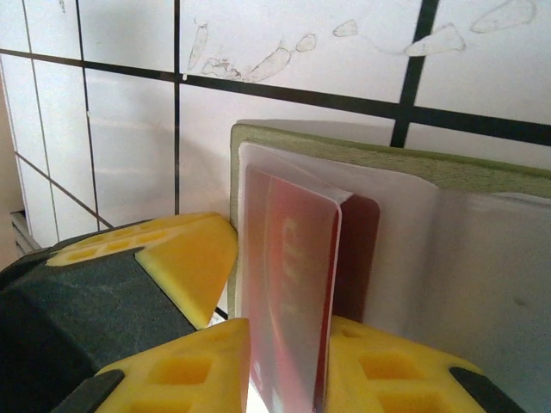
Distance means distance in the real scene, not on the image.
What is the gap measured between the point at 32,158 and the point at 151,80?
244 millimetres

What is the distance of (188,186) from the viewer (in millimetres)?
154

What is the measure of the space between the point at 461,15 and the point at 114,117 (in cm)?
17.6

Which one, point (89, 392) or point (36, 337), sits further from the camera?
point (36, 337)

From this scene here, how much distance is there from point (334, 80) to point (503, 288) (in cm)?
6.6

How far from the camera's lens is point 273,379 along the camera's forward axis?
0.364 feet

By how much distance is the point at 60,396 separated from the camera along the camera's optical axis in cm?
10.8

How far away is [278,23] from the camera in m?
0.103

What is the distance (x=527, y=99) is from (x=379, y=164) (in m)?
0.032

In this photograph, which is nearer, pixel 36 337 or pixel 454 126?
pixel 454 126

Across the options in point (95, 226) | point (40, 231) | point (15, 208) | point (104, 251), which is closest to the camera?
point (104, 251)

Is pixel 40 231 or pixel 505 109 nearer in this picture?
pixel 505 109

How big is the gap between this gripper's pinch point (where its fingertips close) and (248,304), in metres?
0.032

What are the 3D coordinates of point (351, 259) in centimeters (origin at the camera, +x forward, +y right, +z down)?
(9.5, 2.1, 1.4)

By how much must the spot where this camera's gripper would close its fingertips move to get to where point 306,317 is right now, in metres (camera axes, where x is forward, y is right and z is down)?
(0.000, 0.007, -0.005)

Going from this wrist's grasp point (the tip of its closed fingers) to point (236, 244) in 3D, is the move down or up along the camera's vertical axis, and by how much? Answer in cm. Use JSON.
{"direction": "up", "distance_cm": 2.1}

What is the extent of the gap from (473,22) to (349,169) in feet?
0.136

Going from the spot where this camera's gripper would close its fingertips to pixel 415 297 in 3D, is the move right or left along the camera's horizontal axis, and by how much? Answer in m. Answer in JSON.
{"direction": "right", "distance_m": 0.034}

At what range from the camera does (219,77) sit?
126 millimetres

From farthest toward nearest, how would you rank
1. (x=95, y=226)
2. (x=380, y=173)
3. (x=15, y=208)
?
(x=15, y=208) > (x=95, y=226) > (x=380, y=173)

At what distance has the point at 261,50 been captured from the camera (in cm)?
11.0

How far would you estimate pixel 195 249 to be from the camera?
11.8 cm

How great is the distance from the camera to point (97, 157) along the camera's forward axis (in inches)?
8.53

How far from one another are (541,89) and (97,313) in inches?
4.93

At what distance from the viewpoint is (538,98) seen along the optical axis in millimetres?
66

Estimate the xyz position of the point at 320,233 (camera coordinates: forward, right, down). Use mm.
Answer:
(88, 12, 6)

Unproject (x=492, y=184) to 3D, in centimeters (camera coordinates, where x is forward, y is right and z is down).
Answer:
(7.1, 4.6, -0.5)
